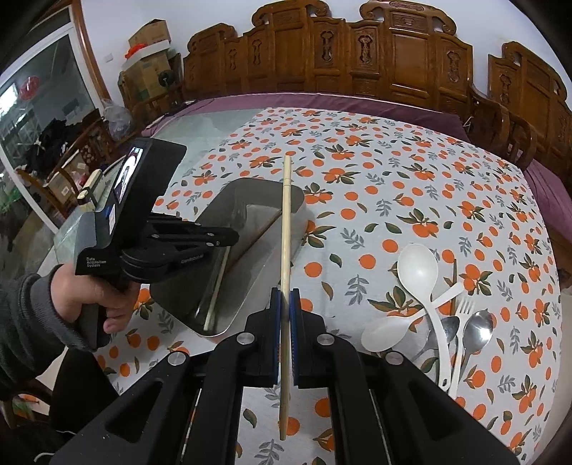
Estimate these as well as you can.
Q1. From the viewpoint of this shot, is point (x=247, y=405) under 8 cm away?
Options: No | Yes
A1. No

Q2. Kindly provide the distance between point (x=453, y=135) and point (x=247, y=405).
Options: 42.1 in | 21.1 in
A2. 42.1 in

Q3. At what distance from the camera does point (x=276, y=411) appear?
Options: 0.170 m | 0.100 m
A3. 0.170 m

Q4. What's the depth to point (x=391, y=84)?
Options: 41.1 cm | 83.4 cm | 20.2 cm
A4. 83.4 cm

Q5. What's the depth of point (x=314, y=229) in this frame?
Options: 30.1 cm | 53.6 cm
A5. 30.1 cm

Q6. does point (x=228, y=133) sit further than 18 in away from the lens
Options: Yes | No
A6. Yes

